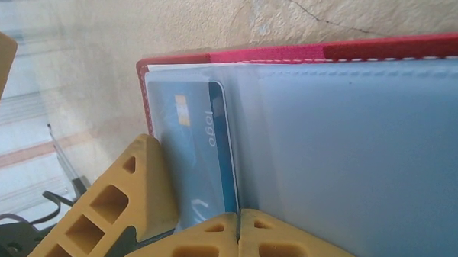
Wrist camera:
How far ahead of the fingertips, in the direction they point, is the blue credit card at <197, 158>? Use mm. A rough figure will do.
18 mm
How much higher or lower than the tool line is the blue credit card at <197, 158>, as seen by the wrist camera? Use mm. A rough figure will do.
13 mm up
sideways offset the blue credit card at <197, 158> vs gripper
Use mm. A rough figure will do.
15 mm left
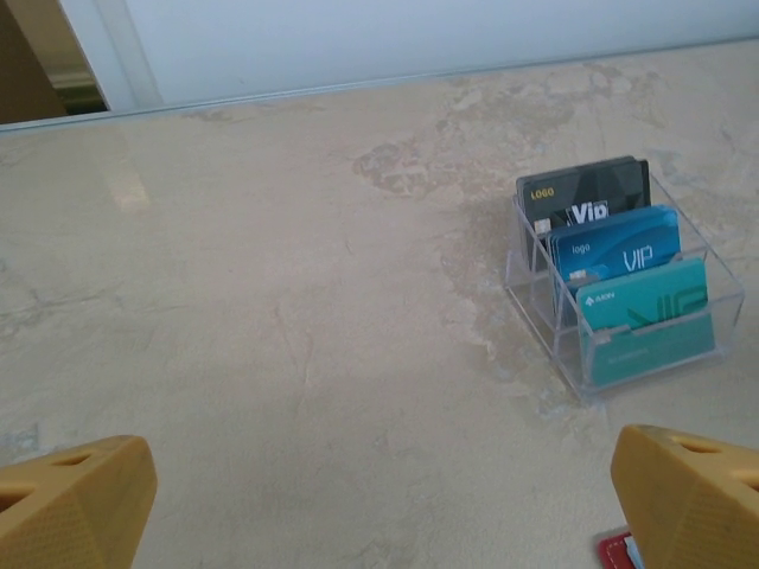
How far ahead of the fingertips, in the direction they point, is the teal card at <646, 318>? Use mm. A rough figure will do.
162 mm
sideways offset the teal card at <646, 318> vs gripper
Use mm. A rough figure will do.
156 mm right
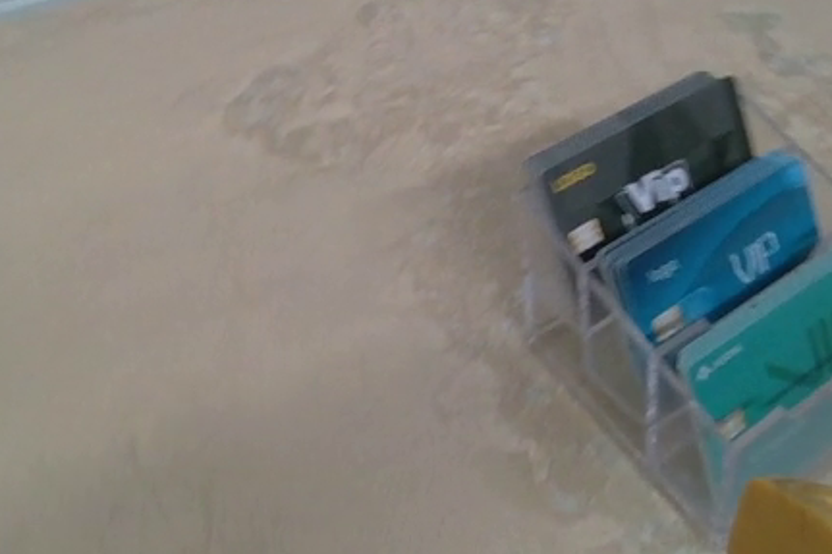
How far ahead of the fingertips, in the direction they point, is the credit cards at <709, 259>? Use mm. A rough figure will do.
151 mm
sideways offset the credit cards at <709, 259> vs gripper
Use mm. A rough figure will do.
119 mm right
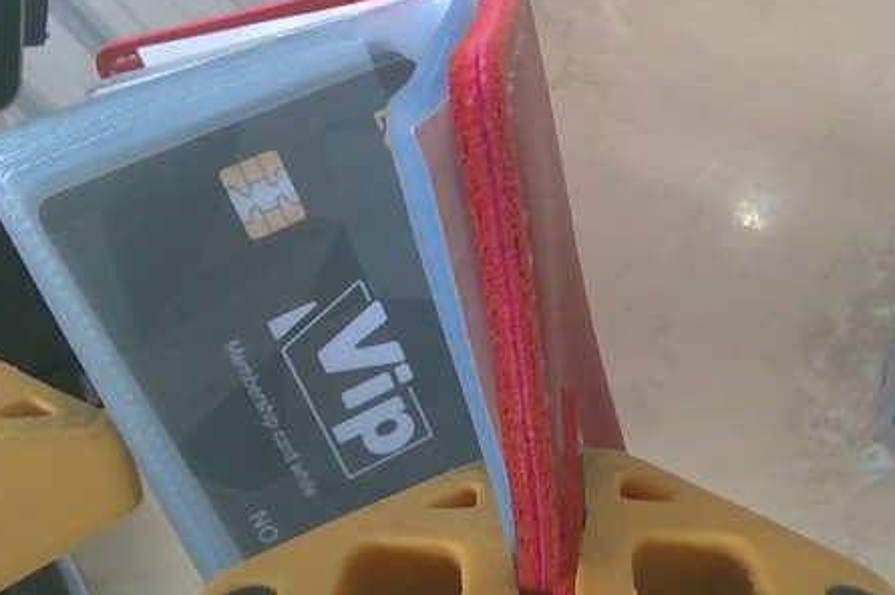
How far ahead of the fingertips, in the direction they point, is the dark VIP card at <290, 336>? Use mm. A rough figure will do.
28 mm
sideways offset the dark VIP card at <290, 336> vs gripper
Use mm. A rough figure will do.
39 mm left
